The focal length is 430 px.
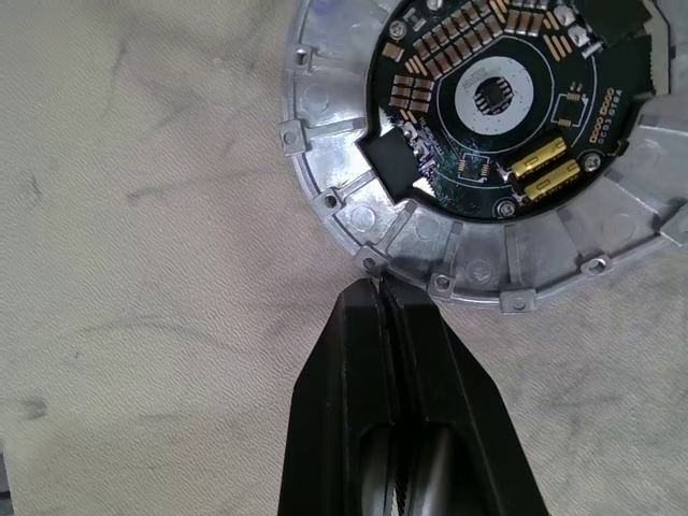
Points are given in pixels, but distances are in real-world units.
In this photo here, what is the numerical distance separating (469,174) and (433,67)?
2.5 centimetres

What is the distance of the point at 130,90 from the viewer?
113 millimetres

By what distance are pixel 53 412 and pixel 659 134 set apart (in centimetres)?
16.4

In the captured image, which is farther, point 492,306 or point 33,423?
point 33,423

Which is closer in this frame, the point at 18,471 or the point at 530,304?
the point at 530,304

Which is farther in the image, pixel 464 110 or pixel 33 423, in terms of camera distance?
pixel 33 423

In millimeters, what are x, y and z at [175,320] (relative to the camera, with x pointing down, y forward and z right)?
(17, 113, -44)

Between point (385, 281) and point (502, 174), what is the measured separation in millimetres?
35

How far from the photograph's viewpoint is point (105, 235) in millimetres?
114

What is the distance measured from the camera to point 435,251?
0.097 m

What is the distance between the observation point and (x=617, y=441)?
107 mm

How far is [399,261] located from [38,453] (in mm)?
114

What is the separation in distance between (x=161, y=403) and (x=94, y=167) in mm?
67

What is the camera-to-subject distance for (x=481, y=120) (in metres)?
0.092

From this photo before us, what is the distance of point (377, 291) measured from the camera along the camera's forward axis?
0.095 meters

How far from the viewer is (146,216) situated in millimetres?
113

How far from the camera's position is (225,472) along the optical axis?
0.371 feet

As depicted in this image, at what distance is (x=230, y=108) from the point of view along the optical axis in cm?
11.1

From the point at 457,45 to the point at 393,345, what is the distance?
66mm

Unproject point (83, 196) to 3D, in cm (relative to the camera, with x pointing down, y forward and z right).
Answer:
(-1.7, 11.4, -7.0)

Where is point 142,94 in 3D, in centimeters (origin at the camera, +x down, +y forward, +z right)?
(-4.5, 11.3, -5.3)
